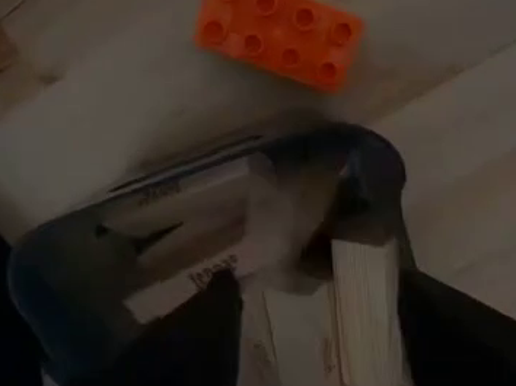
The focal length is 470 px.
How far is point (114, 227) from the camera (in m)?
0.204
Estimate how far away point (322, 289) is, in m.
0.192
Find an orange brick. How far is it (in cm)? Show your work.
Pixel: (280, 26)
Edges: (202, 2), (354, 57)
Apparent span = √((354 - 202)² + (57 - 2)²) = 162 px
True span ≈ 6.5 cm
Depth = focal length × true span / apparent span = 470 × 6.5 / 162 = 18.9 cm
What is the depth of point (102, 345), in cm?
18.7
